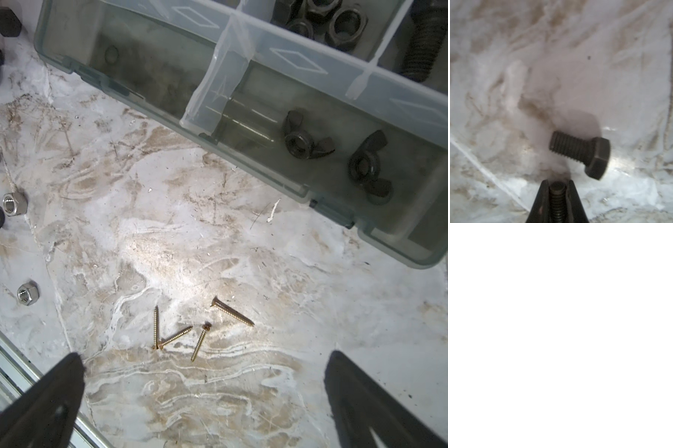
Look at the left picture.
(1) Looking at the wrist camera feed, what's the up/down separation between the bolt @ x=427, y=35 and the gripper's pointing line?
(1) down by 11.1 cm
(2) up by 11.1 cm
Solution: 2
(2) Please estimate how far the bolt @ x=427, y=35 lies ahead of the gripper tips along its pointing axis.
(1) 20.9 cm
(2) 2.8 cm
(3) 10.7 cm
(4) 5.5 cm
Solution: 3
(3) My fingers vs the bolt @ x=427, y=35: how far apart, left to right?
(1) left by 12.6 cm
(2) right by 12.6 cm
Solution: 2
